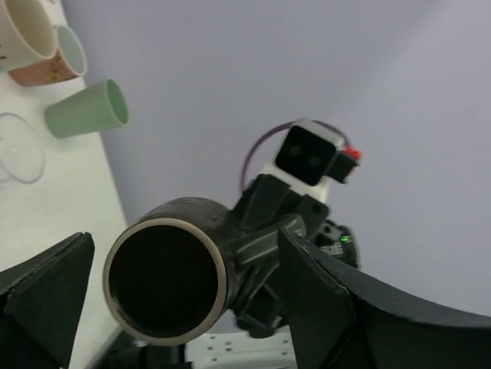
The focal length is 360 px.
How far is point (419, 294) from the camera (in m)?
0.802
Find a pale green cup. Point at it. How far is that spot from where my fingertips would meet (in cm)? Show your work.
Where the fingertips would meet: at (181, 256), depth ~ 14.8 cm
Pale green cup: at (98, 108), depth ~ 59.8 cm
Ahead = object depth - fingertip depth = 59.8 - 14.8 = 45.0 cm
Right of the fingertips ~ -16.4 cm
Down from the fingertips ~ -17.1 cm
Distance = sqrt(ahead**2 + right**2 + down**2) = sqrt(45.0**2 + (-16.4)**2 + (-17.1)**2) = 50.9 cm
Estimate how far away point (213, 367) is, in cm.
56.4
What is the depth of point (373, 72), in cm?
75.3
